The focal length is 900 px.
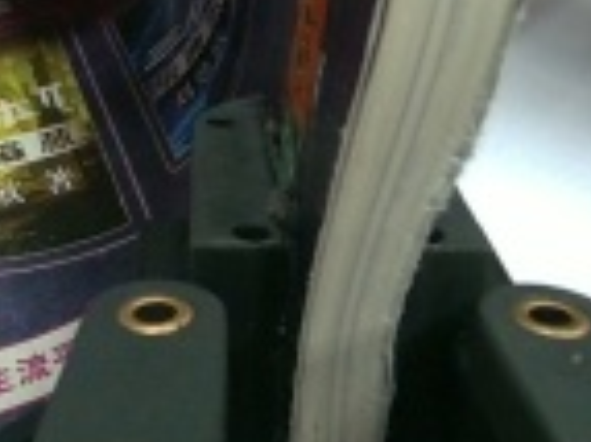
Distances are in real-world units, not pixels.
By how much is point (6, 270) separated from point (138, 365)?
84mm

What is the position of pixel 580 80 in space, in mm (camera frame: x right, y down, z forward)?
(73, -37, 237)

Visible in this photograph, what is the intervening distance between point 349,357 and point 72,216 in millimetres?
91

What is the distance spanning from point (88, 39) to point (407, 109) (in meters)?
0.135

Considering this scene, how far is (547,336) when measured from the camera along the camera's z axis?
7.3 cm

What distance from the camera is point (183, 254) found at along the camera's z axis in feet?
0.287

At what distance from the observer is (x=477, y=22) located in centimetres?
6.1

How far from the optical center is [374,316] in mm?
72

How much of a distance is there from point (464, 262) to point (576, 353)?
0.047 ft

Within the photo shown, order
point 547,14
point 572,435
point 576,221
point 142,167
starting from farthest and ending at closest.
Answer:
point 547,14 > point 576,221 > point 142,167 > point 572,435

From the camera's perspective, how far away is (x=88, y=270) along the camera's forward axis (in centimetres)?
14.7

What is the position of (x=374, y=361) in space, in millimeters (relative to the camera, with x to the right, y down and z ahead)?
(6, 11, 74)

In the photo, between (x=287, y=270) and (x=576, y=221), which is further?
(x=576, y=221)

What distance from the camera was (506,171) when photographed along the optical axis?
0.202 meters

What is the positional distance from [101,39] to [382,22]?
0.136m

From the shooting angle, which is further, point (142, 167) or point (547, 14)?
point (547, 14)

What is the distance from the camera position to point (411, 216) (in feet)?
0.224

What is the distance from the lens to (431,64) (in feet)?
0.204

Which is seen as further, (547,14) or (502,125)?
(547,14)

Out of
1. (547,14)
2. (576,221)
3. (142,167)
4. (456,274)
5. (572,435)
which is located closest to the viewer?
(572,435)

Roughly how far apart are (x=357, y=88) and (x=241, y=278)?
24 mm

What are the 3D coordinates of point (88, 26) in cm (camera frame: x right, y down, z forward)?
(-4.5, -4.2, 18.7)

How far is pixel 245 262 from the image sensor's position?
8.0 cm
